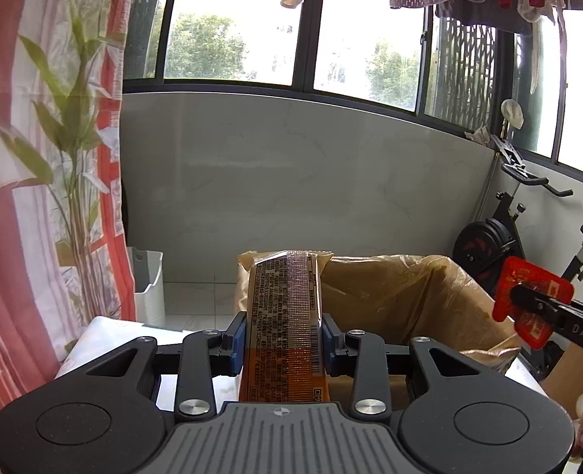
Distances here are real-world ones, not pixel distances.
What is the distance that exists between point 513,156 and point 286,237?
1.403 m

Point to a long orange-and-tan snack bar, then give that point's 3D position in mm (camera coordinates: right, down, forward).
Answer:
(285, 318), at (-2, 34, 122)

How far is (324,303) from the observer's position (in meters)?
0.387

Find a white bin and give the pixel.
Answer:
(148, 286)

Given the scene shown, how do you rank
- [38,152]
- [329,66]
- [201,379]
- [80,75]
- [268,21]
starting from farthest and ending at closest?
[329,66] > [268,21] > [80,75] > [38,152] > [201,379]

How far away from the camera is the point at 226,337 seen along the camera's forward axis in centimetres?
10.4

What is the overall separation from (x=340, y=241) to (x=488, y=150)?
119.3 cm

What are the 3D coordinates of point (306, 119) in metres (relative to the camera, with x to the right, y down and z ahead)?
(0.072, -0.557, 1.346)

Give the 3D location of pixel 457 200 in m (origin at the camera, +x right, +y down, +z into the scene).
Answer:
(1.077, -0.247, 1.721)

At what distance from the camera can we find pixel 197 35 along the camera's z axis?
3.874 feet

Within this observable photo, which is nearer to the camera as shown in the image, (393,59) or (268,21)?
(268,21)

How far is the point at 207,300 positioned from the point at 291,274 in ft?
4.628

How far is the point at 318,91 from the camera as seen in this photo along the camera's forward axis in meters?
1.437

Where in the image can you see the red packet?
(515, 272)

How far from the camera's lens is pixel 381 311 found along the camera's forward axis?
405mm

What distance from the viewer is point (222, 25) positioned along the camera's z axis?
3.903ft

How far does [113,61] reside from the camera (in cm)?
49.4

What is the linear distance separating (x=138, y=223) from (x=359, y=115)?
123.0 centimetres

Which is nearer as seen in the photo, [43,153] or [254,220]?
[43,153]

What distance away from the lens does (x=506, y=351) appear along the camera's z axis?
0.763 feet

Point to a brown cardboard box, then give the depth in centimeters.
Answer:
[400, 293], 40.3 centimeters
